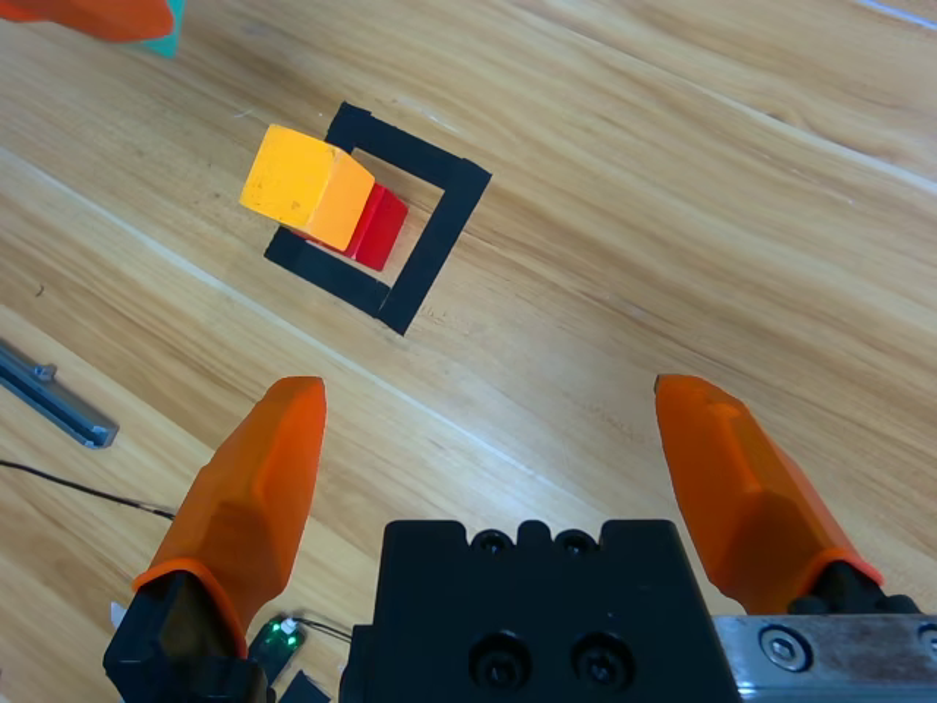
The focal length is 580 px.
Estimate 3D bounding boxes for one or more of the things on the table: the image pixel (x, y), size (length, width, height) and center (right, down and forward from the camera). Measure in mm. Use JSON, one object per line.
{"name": "red cube", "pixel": [379, 224], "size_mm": [39, 8, 41], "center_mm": [-47, -64, 309]}

